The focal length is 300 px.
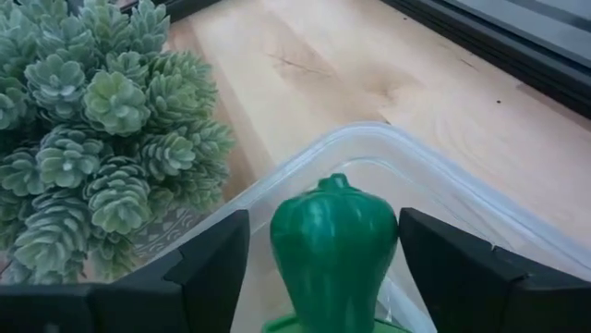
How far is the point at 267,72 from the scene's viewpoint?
291mm

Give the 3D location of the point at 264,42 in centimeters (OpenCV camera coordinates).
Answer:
(-3.5, -13.6, 32.4)

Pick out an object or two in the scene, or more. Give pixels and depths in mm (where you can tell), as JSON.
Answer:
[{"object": "tupperware", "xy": [443, 200]}, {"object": "green pepper", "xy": [333, 238], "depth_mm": 93}]

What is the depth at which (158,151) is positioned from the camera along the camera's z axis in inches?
4.51

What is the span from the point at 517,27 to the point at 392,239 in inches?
8.67

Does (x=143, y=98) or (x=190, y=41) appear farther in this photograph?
(x=190, y=41)

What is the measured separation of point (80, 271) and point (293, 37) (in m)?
0.28

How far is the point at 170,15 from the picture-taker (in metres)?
0.40

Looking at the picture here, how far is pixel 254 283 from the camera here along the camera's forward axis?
0.17 m

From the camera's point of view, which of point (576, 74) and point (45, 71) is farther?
point (576, 74)

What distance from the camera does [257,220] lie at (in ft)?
0.43

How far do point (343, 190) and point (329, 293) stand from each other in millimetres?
34

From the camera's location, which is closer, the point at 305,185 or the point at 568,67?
the point at 305,185

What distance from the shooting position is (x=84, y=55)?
114 millimetres

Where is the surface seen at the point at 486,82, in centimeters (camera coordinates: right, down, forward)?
(14.0, -6.3, 22.0)

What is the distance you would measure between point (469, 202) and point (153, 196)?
0.12m

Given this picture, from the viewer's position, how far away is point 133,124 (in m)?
0.10

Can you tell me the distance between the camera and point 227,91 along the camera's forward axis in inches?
11.37
